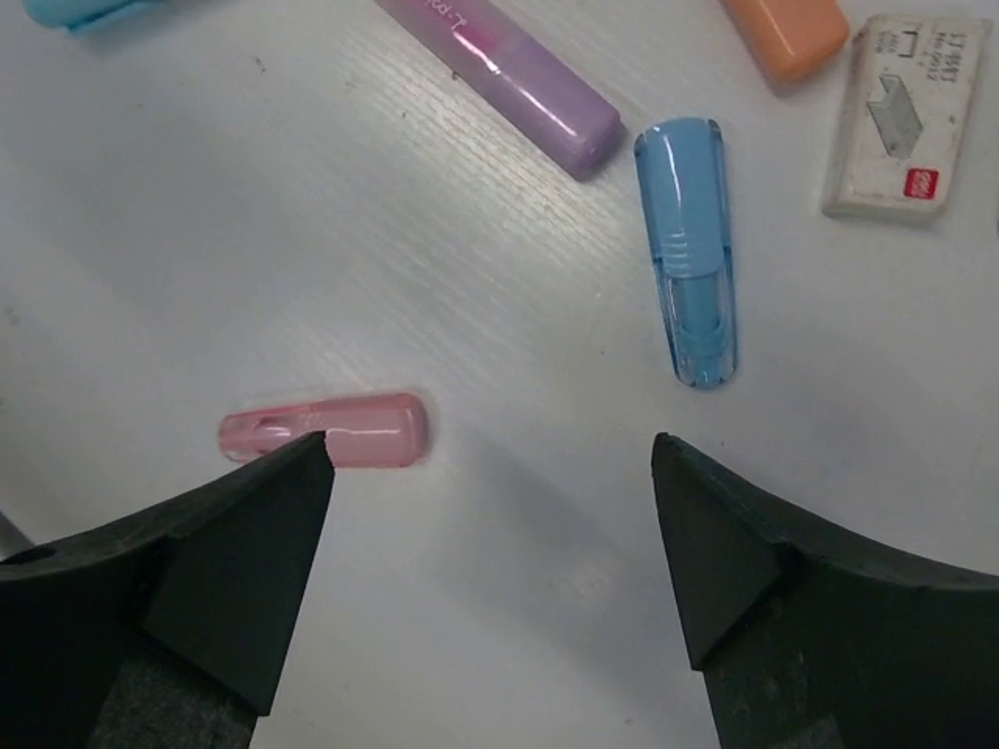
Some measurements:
Operator: Length of the blue marker at [681, 152] (longest side), in millimeters?
Robot: 85mm
Operator: What's the blue marker at [681, 152]'s width, in millimeters?
Robot: 25mm
Operator: Depth estimate for the blue marker at [681, 152], please. Use millimeters.
Robot: 188mm
Operator: What distance is there between the blue marker at [681, 152] and the small white eraser at [913, 69], in millimeters?
Robot: 66mm
